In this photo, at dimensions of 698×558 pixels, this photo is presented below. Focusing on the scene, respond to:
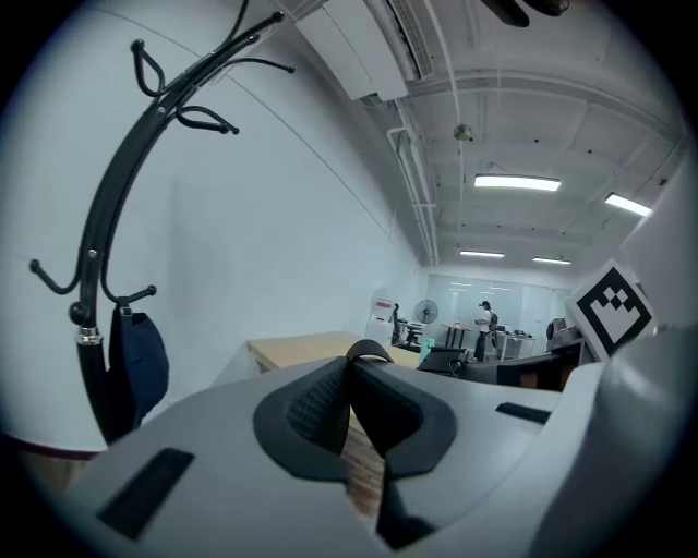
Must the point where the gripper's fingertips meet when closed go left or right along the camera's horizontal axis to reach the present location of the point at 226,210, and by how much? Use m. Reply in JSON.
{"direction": "left", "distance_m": 0.658}

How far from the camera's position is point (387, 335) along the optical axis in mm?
2258

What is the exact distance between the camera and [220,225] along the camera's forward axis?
702 millimetres

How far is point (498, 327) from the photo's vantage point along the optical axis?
369.1cm

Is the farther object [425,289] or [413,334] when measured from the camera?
[425,289]

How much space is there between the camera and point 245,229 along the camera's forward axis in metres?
0.829

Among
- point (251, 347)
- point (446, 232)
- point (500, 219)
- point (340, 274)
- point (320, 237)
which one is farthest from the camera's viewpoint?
point (446, 232)

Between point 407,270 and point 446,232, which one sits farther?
point 446,232

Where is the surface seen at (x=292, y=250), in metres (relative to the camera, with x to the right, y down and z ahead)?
(-0.412, -0.198, 1.142)

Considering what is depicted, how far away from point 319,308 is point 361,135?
2.230 meters

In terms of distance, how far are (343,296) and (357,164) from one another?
1.596 metres

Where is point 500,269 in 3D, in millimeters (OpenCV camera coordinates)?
(5049, -263, 4441)

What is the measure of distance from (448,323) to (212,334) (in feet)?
19.438

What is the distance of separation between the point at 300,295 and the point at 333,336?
0.549 m

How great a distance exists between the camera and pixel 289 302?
1.156 metres

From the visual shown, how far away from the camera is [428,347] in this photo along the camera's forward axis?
2.788 feet

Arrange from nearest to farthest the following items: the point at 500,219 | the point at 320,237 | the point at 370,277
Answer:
1. the point at 320,237
2. the point at 370,277
3. the point at 500,219

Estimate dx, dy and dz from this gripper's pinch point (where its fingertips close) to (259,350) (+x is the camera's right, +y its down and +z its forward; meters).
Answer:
(-0.524, 0.361, 0.712)

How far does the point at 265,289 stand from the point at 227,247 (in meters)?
0.345

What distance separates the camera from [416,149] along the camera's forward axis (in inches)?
64.04

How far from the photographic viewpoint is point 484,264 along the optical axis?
4.795 m

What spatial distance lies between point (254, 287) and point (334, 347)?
723mm

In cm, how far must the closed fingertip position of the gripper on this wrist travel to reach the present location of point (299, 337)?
127.3

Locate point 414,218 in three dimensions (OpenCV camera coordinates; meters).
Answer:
(1.772, -1.621, 4.209)

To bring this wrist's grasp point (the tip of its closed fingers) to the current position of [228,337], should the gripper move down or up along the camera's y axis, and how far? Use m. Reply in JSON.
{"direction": "down", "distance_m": 0.283}

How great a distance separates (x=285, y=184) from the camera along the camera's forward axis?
1.007 m

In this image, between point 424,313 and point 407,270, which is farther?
point 424,313
